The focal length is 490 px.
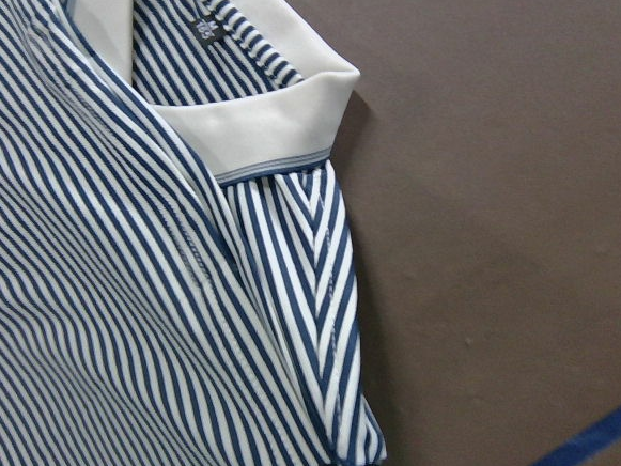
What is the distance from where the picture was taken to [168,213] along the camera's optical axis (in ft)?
0.729

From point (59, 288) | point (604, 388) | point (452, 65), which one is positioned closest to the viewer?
point (604, 388)

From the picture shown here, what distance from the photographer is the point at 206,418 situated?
21.7cm

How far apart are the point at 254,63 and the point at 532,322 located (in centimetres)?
17.4

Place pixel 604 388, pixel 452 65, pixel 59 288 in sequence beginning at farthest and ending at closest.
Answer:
pixel 59 288, pixel 452 65, pixel 604 388

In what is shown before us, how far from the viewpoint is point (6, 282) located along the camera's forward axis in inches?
10.07

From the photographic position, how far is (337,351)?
7.29 inches

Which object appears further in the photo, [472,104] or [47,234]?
[47,234]

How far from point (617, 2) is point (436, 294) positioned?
14.8 cm

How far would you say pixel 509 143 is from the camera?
0.718 ft

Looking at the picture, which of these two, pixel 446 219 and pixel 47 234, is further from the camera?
pixel 47 234

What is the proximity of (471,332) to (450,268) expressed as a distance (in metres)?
0.029

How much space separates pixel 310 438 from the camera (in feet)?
0.638

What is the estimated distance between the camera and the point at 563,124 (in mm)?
214

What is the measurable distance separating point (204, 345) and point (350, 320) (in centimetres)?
6.7

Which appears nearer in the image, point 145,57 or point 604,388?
point 604,388

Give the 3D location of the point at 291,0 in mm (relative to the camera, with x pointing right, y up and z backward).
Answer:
(-10, 116, -246)

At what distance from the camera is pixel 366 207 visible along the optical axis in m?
0.232

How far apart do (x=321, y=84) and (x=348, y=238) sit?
70mm

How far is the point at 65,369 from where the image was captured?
0.252 metres

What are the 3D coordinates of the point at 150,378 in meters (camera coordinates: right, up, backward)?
(-0.075, -0.069, -0.232)

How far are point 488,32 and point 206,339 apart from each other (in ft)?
0.609

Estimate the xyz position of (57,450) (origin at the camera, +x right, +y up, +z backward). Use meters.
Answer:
(-0.132, -0.113, -0.256)
